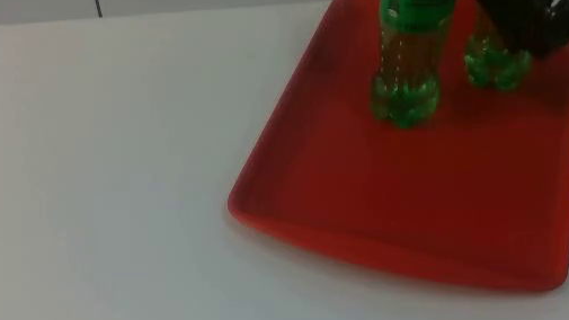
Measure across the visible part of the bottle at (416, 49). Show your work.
True span ≈ 5.0 cm
Opposite edges: (379, 45), (441, 52)
Span in the image = √((441 - 379)² + (52 - 45)²) = 62 px
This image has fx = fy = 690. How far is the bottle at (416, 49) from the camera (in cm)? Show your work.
Depth = focal length · true span / span in the image = 690 · 5.0 / 62 = 55.6 cm
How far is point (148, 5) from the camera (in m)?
0.715
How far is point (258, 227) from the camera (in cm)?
51.1
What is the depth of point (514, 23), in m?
0.537
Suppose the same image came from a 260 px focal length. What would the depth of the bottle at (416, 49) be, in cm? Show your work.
Depth = focal length · true span / span in the image = 260 · 5.0 / 62 = 21.0 cm
